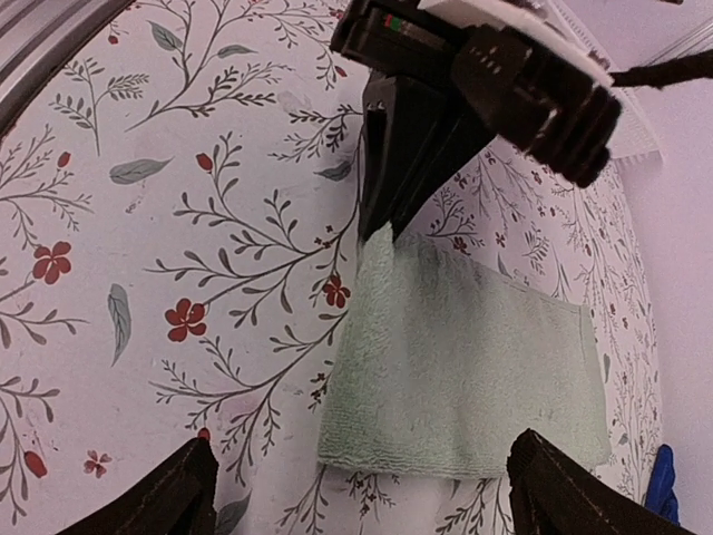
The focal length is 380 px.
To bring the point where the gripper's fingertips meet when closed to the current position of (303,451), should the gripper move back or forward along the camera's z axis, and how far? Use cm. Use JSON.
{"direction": "forward", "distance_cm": 5.6}

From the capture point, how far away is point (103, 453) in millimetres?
107

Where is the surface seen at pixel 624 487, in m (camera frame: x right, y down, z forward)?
(0.276, 0.231, 0.279)

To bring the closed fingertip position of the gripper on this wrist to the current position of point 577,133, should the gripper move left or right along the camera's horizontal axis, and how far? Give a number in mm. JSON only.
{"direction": "right", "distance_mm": 46}

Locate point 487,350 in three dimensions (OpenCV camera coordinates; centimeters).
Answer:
(7.9, 5.3, 22.0)

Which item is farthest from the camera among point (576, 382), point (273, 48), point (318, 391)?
point (576, 382)

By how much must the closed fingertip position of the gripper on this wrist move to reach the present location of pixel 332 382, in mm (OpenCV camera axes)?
(-12, -3, 60)

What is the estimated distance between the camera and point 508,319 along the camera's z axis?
24.2 cm

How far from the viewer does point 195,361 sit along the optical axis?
0.459ft

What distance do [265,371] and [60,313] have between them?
3.52 inches

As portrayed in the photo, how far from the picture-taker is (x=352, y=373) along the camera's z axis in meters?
0.15

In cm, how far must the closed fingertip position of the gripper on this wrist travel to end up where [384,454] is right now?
7.3

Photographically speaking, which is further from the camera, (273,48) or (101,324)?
(273,48)

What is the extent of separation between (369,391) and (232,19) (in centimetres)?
24.7

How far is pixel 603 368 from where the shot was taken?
1.021 ft

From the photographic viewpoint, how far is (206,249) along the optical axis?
0.16m

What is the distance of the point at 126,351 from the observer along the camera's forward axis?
4.97 inches

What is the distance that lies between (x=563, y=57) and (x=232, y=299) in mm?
147

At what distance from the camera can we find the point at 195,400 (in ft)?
0.44

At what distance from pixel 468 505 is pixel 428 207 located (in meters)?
0.19

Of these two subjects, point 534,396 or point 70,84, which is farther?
point 534,396

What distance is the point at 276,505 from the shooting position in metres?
0.13

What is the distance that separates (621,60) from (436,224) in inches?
29.48

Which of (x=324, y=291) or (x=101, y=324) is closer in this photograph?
(x=101, y=324)

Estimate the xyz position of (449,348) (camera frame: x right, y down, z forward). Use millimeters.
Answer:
(51, 47, 205)

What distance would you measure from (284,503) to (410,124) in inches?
6.45

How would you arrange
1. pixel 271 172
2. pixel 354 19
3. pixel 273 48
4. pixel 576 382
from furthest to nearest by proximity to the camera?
pixel 576 382
pixel 273 48
pixel 271 172
pixel 354 19
